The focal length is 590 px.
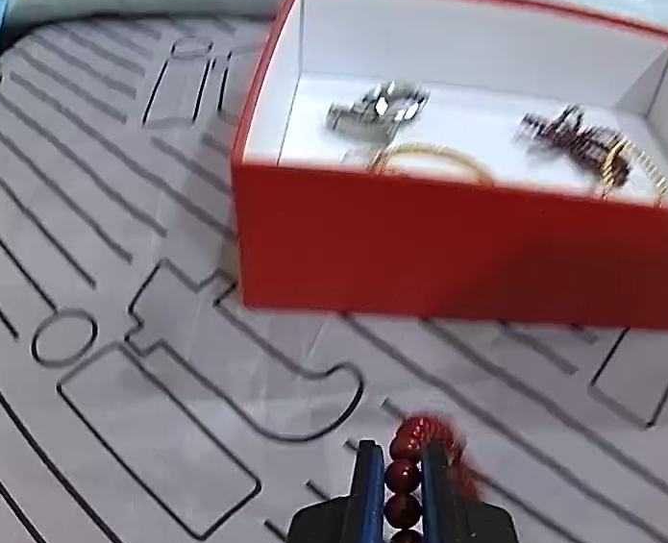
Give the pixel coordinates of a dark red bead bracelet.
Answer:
(405, 526)

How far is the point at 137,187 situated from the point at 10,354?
0.325 ft

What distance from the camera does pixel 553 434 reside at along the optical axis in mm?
185

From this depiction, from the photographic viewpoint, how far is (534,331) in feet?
0.699

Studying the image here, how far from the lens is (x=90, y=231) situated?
0.240m

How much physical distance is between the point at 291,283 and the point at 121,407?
7.2 centimetres

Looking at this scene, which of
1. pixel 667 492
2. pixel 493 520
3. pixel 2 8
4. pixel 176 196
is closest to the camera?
pixel 493 520

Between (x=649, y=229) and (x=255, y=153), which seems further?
(x=255, y=153)

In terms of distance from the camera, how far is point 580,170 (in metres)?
0.286

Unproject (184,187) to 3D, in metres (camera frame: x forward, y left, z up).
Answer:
(0.262, 0.069, 0.038)

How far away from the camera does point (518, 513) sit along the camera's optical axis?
6.53 inches

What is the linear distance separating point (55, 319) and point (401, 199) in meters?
0.136

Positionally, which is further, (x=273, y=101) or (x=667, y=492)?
(x=273, y=101)

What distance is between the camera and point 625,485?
0.171 meters

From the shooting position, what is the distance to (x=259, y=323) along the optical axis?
0.694ft

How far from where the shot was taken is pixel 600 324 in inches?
8.36

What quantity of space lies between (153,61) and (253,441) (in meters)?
0.262

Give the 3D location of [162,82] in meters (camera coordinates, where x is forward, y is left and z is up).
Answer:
(0.328, 0.103, 0.112)
